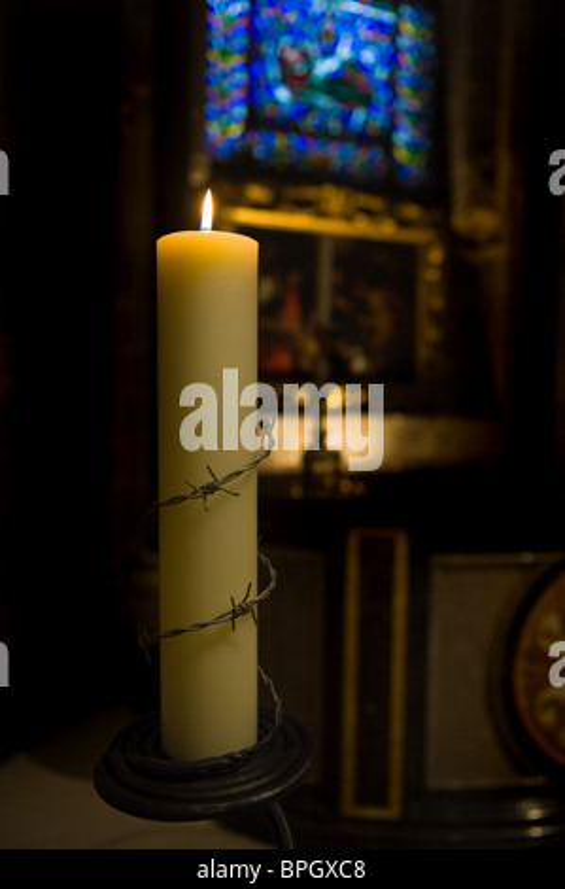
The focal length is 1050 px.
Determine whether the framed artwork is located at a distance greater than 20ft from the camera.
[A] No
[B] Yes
A
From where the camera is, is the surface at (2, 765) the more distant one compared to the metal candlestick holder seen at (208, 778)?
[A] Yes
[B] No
A
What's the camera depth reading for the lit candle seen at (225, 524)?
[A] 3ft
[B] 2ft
A
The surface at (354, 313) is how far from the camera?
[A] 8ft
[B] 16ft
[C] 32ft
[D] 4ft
A
